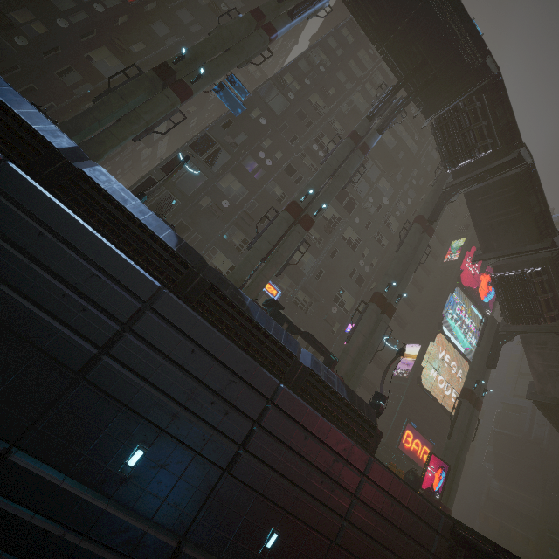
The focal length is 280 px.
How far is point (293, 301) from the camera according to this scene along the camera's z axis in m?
26.4

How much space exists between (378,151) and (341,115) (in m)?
6.98

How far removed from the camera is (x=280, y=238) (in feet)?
59.4

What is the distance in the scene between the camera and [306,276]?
25391 millimetres

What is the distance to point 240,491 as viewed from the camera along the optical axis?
10.4 m

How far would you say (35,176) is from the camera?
918 cm

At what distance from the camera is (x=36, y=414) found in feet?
26.6

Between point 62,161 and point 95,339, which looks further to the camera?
point 62,161

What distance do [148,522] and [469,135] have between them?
29.4 metres

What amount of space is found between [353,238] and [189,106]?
2483 cm

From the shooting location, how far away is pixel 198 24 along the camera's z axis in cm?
2523

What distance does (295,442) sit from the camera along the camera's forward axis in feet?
37.4

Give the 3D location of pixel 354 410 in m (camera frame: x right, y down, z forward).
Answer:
(3.68, 6.43, 13.76)

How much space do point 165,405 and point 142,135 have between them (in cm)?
1358

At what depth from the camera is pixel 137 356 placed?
9.30 meters

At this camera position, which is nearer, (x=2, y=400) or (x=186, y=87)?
(x=2, y=400)

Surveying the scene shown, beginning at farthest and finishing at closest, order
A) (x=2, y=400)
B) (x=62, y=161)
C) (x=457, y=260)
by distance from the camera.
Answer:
(x=457, y=260)
(x=62, y=161)
(x=2, y=400)

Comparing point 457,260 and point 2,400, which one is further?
point 457,260

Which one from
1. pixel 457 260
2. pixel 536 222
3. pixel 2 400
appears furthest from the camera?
pixel 457 260

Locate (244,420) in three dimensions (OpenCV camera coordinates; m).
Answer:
(-1.32, 5.38, 10.66)

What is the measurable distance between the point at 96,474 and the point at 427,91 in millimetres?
31923

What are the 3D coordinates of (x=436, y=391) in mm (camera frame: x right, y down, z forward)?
(17065, 12216, 30422)

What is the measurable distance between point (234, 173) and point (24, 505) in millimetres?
22997
